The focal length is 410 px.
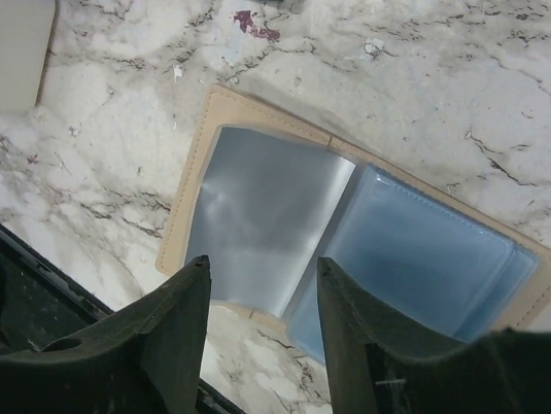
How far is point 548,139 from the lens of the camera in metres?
0.135

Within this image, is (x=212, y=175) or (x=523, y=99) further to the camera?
(x=212, y=175)

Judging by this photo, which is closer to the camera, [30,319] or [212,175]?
[212,175]

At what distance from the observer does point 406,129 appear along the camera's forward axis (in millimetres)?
158

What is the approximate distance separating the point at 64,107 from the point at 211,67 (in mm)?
121

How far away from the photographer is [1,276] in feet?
1.170

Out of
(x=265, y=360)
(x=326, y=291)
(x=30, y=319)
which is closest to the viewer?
(x=326, y=291)

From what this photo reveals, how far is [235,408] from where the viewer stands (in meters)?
0.248

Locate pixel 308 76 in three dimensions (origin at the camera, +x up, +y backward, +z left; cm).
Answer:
(5.5, -17.2, -1.4)

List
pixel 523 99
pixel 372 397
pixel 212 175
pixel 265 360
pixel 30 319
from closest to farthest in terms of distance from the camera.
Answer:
1. pixel 372 397
2. pixel 523 99
3. pixel 212 175
4. pixel 265 360
5. pixel 30 319

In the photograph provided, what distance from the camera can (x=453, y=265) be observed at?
15.2 cm

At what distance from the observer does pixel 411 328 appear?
0.264 feet

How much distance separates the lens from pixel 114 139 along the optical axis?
241 millimetres

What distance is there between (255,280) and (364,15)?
12.3 centimetres

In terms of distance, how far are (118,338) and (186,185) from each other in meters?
0.150

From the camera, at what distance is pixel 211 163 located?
16.5cm

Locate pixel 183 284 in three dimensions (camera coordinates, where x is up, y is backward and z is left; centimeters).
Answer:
(-2.2, -11.3, 2.6)

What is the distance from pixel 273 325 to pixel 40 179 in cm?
20.2

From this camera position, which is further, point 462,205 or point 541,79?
point 462,205

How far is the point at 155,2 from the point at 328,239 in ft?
0.477

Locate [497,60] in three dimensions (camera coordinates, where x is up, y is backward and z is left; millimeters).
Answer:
(50, -137, -76)

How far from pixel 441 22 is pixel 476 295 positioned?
0.330 feet

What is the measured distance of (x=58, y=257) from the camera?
0.305m
